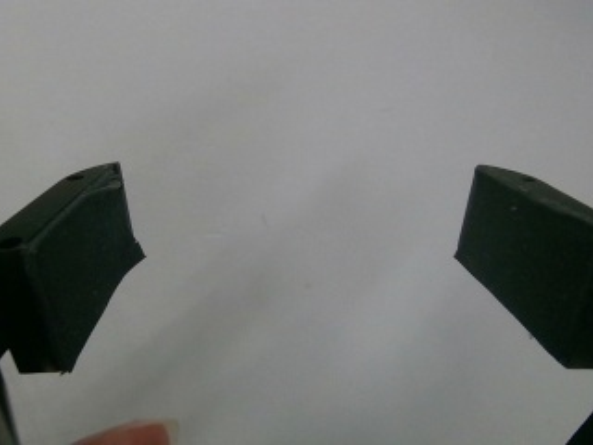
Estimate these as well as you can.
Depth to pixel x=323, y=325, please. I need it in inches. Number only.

5.9

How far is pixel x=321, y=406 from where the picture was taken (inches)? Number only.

5.5

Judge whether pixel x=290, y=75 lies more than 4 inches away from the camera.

Yes.

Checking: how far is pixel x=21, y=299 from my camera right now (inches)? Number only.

2.6

